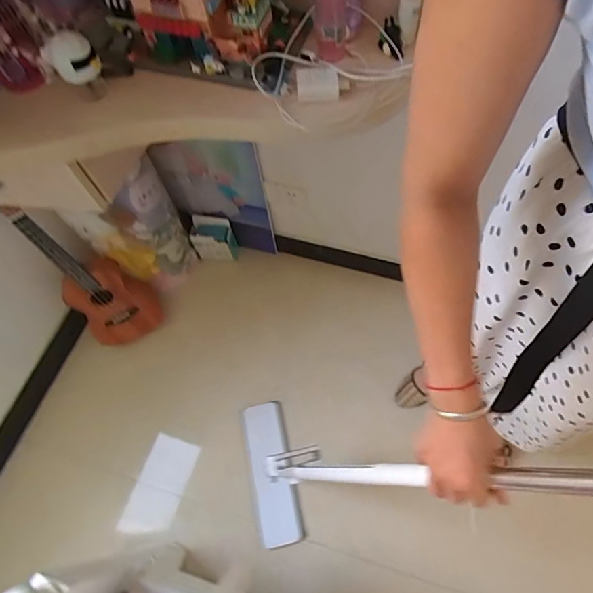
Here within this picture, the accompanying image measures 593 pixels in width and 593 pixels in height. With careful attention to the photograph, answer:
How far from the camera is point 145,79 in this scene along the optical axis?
66.6cm

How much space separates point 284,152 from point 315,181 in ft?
0.405

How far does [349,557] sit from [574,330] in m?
0.899

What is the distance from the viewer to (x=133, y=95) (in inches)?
25.49

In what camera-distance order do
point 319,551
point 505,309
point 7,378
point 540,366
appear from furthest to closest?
point 7,378 > point 319,551 > point 505,309 > point 540,366

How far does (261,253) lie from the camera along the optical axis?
1.446 meters

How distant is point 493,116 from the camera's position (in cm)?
26.4

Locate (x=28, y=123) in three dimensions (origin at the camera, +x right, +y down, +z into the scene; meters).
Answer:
(-0.382, -0.248, 0.641)

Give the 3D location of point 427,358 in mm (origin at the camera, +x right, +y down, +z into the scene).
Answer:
(128, 61, 406)

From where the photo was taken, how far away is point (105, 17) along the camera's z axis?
70.3 centimetres

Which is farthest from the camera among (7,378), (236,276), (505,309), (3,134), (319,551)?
(236,276)

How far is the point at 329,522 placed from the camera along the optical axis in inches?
42.51

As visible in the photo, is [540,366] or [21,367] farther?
[21,367]

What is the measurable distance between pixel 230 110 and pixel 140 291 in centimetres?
75.8

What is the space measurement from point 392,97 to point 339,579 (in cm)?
103.1

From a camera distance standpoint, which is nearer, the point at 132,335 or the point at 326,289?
the point at 132,335

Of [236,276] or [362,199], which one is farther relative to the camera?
[236,276]

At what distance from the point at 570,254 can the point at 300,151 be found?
0.772 m

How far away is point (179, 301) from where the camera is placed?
4.649 feet

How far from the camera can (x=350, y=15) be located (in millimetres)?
648

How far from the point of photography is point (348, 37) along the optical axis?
2.195 feet

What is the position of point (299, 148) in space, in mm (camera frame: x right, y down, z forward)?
(9, -363, 1052)

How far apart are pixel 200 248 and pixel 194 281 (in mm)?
109
